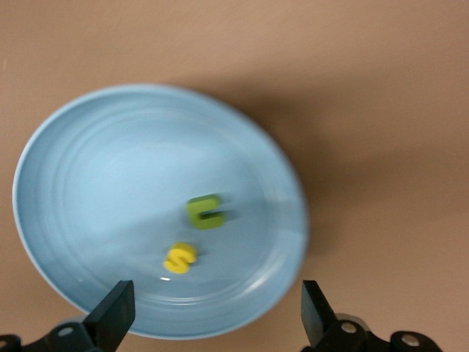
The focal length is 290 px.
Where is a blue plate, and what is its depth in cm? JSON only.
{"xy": [111, 183], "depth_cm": 20.1}
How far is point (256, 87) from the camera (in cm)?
17.9
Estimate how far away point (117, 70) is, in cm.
17.7
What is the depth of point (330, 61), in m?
0.173
